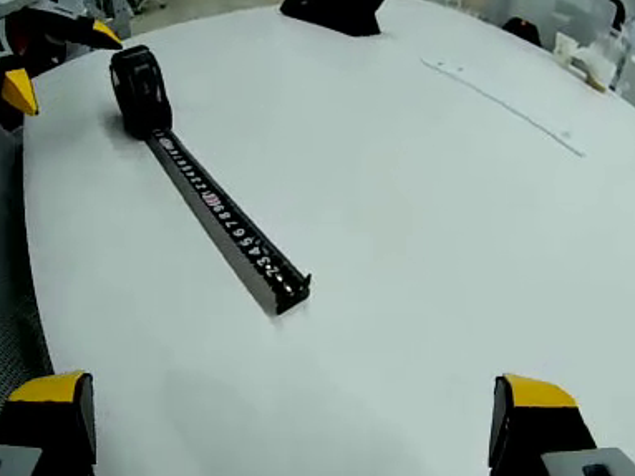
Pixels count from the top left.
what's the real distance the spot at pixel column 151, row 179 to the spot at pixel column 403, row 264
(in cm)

About 21 cm

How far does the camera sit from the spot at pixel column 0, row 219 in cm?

About 23 cm

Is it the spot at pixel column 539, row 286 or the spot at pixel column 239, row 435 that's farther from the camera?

The spot at pixel column 539, row 286

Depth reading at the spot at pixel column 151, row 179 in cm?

About 27 cm

